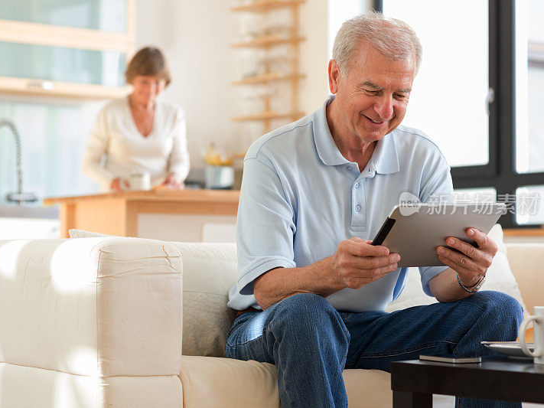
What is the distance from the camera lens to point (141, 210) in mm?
3496

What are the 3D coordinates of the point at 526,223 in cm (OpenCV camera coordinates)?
(135, 10, 432)

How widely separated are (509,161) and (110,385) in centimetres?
338

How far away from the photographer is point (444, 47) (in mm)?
4950

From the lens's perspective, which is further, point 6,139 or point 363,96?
point 6,139

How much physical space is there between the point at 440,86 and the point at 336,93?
10.3ft

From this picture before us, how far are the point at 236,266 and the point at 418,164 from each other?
0.53m

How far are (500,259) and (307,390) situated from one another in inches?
42.7

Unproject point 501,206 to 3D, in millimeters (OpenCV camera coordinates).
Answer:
(458, 5, 1625)

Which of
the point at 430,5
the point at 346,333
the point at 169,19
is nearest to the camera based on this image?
the point at 346,333

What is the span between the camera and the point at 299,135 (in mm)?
1962

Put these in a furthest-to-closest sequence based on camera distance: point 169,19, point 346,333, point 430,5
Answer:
point 169,19, point 430,5, point 346,333

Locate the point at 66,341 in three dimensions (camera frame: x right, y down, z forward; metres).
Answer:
(-0.39, 0.26, 1.55)

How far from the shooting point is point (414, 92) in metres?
5.14

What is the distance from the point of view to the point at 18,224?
4986 mm

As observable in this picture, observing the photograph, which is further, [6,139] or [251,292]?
[6,139]

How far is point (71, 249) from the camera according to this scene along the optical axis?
5.19ft

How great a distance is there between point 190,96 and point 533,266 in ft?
12.6

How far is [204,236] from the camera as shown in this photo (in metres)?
3.64

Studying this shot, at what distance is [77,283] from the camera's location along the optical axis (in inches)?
60.2

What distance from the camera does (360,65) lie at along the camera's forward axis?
1880 millimetres

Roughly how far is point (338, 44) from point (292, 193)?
15.3 inches
